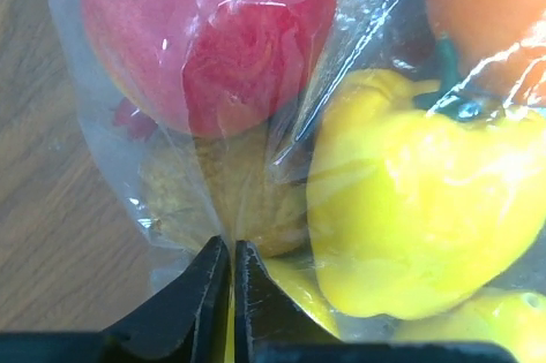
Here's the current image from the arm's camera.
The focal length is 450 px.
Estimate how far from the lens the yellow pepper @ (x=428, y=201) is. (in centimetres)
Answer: 12.1 cm
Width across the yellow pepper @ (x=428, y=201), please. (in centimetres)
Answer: 6.8 cm
